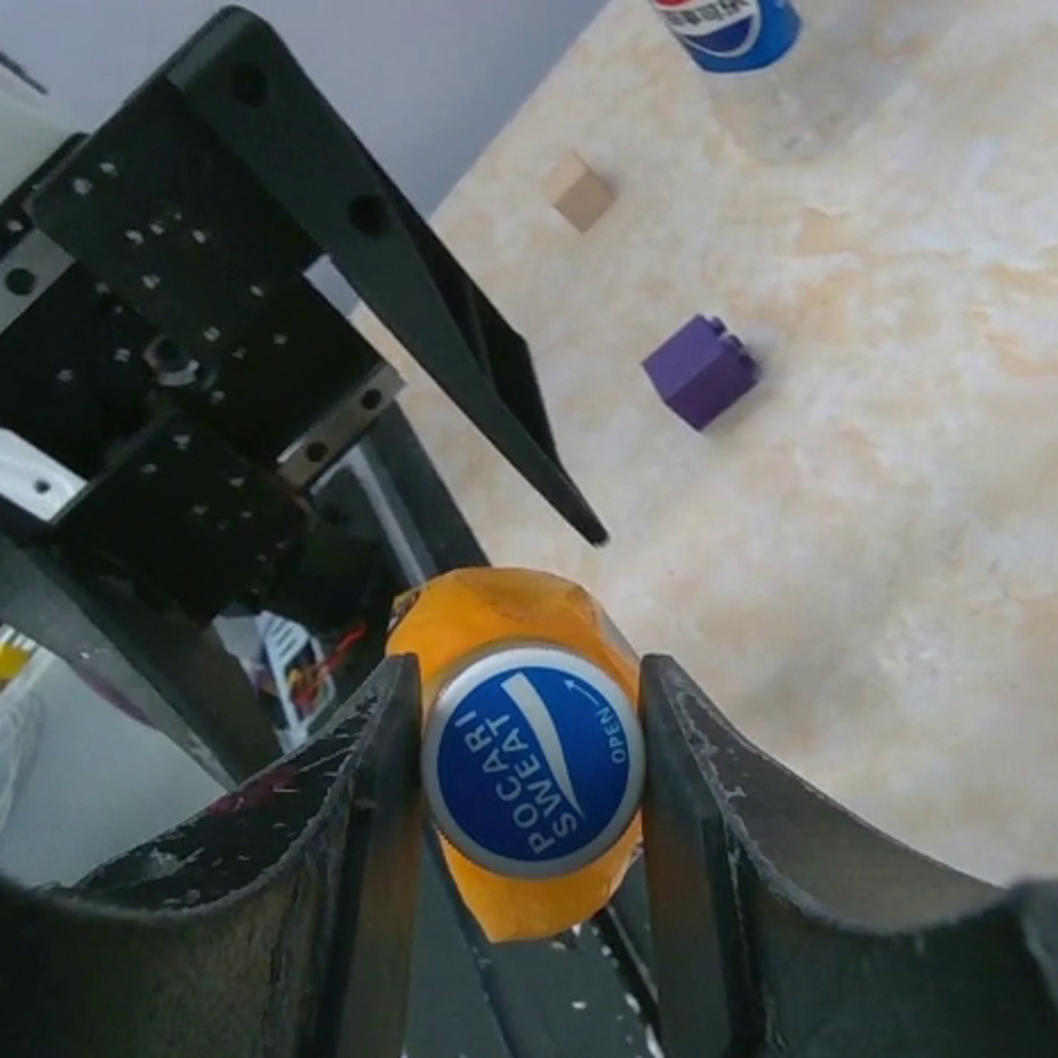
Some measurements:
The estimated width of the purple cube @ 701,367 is forty-five millimetres.
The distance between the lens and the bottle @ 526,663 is one hundred twenty-seven millimetres.
